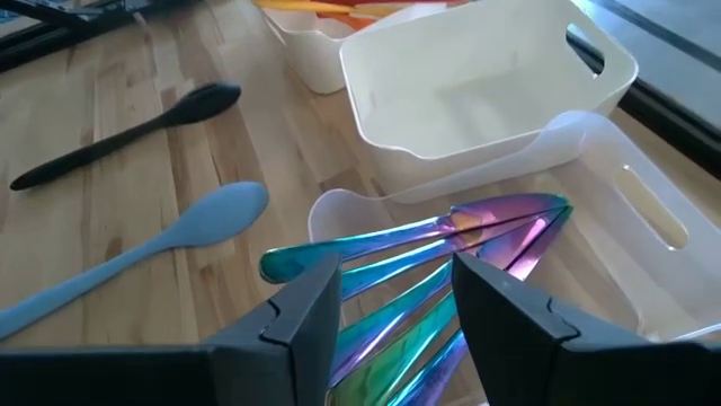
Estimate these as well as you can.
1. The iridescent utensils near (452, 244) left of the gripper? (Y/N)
N
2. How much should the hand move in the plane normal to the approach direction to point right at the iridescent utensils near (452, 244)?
right by 4.3 centimetres; down by 5.0 centimetres
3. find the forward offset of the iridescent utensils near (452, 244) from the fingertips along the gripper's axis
11.2 centimetres
